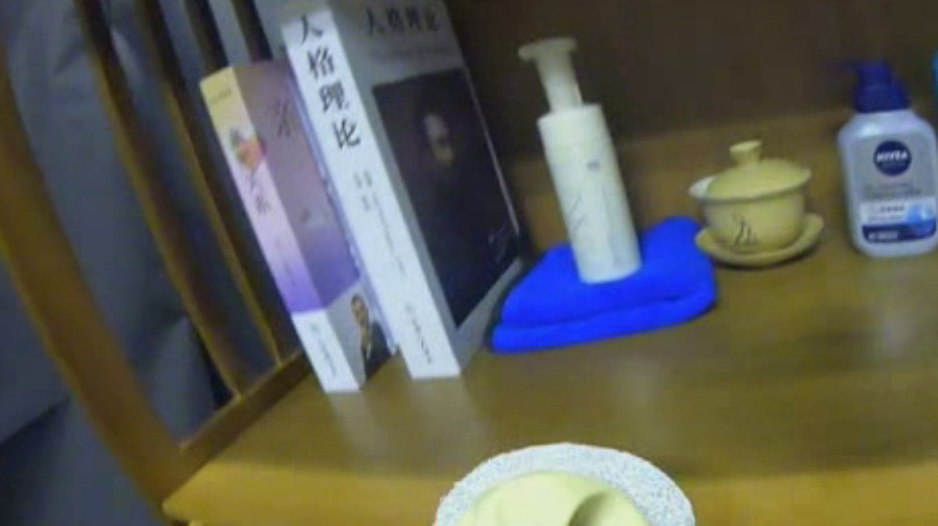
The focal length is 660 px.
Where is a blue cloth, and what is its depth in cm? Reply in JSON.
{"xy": [560, 312], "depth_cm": 38.5}
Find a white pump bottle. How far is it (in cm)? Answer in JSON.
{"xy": [570, 130], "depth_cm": 38.7}
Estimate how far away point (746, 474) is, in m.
0.235
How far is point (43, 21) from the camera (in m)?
0.664
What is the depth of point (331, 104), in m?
0.322
